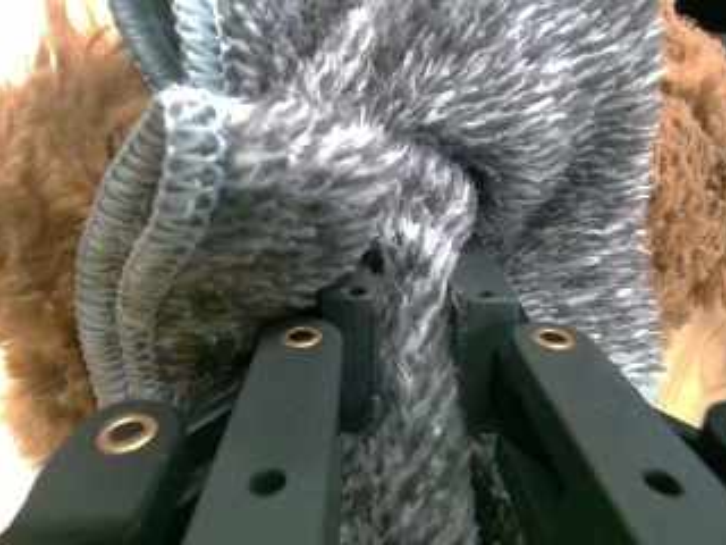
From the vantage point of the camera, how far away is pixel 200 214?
0.068m

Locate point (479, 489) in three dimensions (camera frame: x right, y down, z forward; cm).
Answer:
(2.0, 3.6, 8.2)

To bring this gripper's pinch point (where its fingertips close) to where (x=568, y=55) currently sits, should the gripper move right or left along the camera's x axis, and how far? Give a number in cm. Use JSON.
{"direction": "right", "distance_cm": 3.1}

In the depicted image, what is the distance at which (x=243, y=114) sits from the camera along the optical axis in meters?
0.067

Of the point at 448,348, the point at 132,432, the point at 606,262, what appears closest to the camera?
the point at 132,432

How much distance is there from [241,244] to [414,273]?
2.9 centimetres

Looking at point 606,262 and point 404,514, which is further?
point 606,262

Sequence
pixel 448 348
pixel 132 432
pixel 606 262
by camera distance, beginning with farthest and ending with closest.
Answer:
1. pixel 606 262
2. pixel 448 348
3. pixel 132 432

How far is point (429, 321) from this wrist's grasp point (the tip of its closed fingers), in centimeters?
3.0

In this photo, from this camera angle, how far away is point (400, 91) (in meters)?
0.084

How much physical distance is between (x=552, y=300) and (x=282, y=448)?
0.074 meters

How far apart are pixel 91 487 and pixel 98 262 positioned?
0.041m

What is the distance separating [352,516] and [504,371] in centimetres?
3.7

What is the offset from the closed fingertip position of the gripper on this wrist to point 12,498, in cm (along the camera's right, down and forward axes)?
(-10.1, 6.6, 2.6)

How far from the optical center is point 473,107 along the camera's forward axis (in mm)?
85

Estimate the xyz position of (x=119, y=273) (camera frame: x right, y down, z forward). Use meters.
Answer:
(-0.040, 0.000, 0.080)

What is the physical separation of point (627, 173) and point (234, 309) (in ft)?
0.270

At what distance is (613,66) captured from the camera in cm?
9.1

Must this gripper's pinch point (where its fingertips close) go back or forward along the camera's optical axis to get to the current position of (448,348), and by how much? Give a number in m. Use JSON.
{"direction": "back", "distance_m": 0.026}

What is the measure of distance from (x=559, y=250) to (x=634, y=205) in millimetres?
18

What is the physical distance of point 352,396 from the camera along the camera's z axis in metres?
0.081

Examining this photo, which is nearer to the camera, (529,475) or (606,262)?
(529,475)

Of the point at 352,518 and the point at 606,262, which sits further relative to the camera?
the point at 606,262

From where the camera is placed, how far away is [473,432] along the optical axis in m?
0.082

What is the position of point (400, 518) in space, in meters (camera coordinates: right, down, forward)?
(0.006, 0.040, 0.079)

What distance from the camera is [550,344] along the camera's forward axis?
73mm

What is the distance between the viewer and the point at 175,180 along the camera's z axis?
6.5cm
